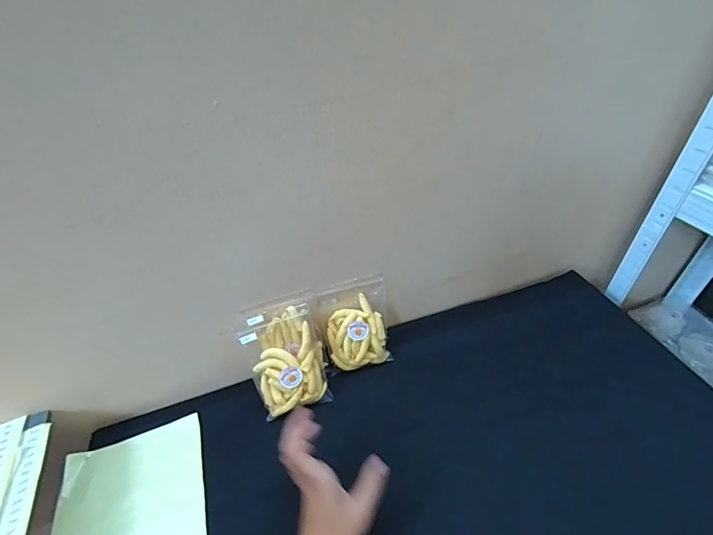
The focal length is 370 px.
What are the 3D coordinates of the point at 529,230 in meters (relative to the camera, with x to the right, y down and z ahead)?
(0.272, -0.058, 0.587)

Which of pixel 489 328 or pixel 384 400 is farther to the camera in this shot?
pixel 489 328

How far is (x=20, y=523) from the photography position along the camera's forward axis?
0.37 metres

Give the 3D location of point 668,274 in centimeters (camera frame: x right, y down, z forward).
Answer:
(72.4, 1.5, 86.8)

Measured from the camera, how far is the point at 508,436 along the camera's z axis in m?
0.45

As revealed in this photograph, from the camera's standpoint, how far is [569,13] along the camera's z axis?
380 millimetres

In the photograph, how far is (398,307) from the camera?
0.57 m

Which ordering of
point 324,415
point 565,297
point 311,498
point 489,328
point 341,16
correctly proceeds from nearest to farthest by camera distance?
1. point 341,16
2. point 311,498
3. point 324,415
4. point 489,328
5. point 565,297

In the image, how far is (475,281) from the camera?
59.8cm

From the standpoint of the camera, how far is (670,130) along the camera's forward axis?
55.7cm

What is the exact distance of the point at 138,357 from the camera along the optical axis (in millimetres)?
533

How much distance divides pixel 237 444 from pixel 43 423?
8.90 inches

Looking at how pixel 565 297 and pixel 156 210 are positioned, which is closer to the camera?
pixel 156 210

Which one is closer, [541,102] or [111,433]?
[541,102]

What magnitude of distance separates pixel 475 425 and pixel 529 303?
243 millimetres

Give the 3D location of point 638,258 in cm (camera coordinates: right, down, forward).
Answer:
(48.1, -1.5, 63.7)

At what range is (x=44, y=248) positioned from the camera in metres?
0.33

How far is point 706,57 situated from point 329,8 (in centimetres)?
52.0

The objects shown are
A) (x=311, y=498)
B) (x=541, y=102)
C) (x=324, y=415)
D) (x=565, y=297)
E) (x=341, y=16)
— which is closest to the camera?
(x=341, y=16)

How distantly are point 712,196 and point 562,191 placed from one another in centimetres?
19.1

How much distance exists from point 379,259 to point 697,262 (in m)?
0.79

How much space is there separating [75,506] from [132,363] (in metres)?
0.17

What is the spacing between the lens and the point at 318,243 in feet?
1.55
